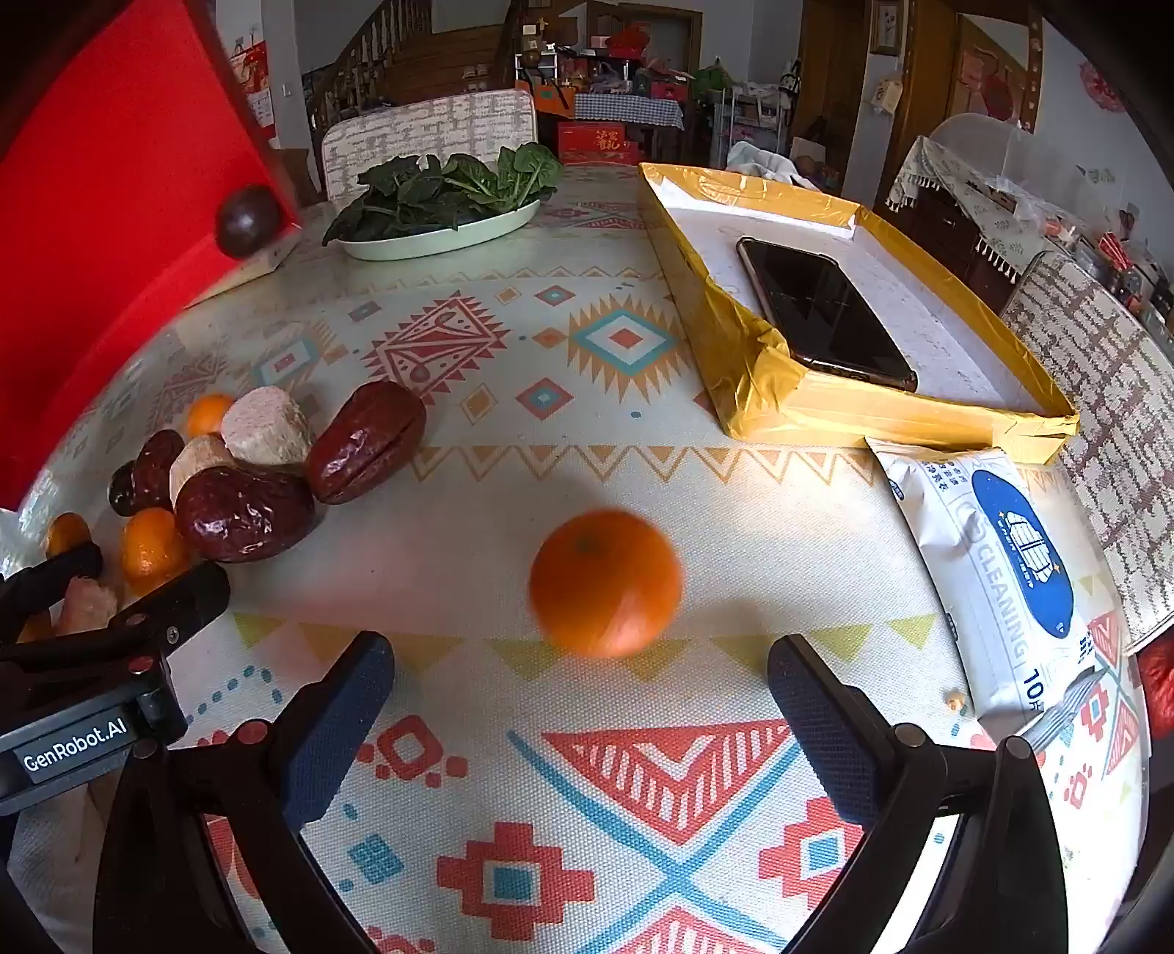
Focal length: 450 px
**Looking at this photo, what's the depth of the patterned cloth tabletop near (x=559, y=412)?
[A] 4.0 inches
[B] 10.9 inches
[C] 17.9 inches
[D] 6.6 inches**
[D]

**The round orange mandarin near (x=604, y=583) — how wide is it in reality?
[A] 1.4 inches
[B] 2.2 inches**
[A]

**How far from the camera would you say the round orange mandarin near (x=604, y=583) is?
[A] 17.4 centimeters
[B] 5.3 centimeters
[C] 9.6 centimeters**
[C]

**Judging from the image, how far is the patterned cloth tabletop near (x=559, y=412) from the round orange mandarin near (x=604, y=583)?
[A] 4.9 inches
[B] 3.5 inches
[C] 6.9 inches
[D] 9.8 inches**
[B]

